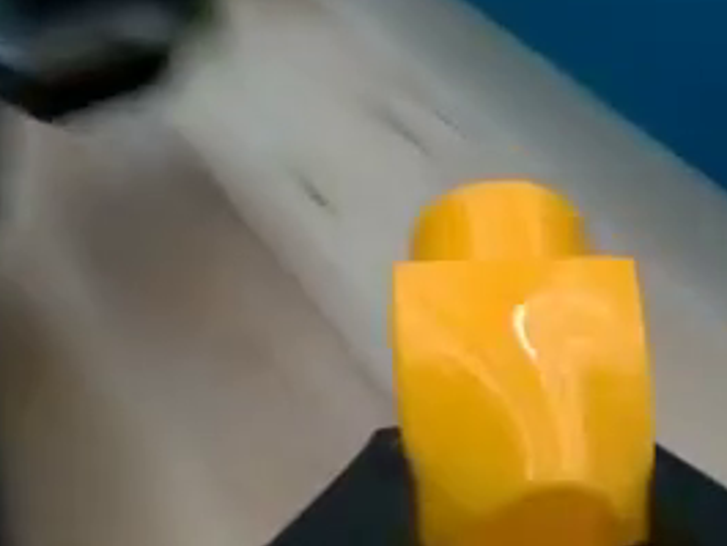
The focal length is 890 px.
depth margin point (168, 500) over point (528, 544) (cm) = 6
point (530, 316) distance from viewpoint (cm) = 10
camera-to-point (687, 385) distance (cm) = 15
